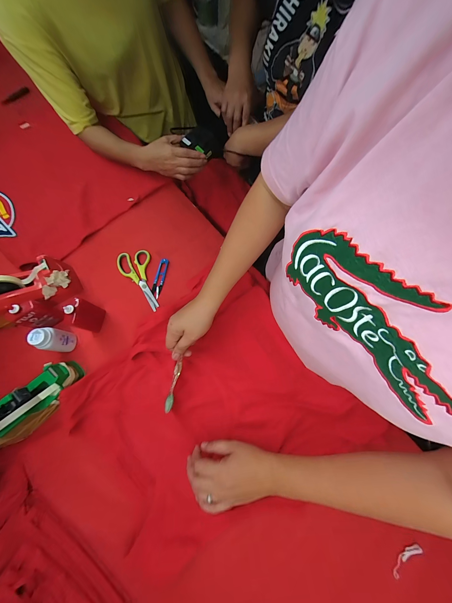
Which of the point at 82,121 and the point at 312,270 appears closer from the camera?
the point at 312,270

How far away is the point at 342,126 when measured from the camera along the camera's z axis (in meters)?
0.175

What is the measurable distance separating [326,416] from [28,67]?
1.023 m

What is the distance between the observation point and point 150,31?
0.504 metres

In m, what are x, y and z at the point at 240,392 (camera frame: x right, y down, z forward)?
(0.031, 0.194, 0.489)

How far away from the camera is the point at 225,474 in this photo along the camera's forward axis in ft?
1.194

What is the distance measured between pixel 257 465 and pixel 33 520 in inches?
16.34

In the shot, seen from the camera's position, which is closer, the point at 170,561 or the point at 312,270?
the point at 312,270

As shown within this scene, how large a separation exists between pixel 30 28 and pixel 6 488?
929mm

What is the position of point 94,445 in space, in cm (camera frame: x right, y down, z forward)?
(-26.5, 29.1, 45.9)

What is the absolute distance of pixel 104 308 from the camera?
557 mm

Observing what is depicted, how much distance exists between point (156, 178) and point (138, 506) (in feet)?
2.495

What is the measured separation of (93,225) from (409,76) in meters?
0.693

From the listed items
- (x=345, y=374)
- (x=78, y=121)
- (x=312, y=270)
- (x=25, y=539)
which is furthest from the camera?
(x=78, y=121)

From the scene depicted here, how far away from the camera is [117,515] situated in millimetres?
427

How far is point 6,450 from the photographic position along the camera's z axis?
44.9 centimetres

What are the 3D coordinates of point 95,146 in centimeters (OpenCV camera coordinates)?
(-34.9, -41.5, 60.8)

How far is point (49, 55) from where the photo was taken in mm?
524

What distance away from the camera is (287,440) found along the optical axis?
46.5 cm

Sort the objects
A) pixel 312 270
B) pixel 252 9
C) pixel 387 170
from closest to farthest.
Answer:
pixel 387 170 → pixel 312 270 → pixel 252 9

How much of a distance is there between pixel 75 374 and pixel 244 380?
14.10 inches

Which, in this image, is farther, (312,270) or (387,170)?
(312,270)

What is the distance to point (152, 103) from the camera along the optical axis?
739 mm
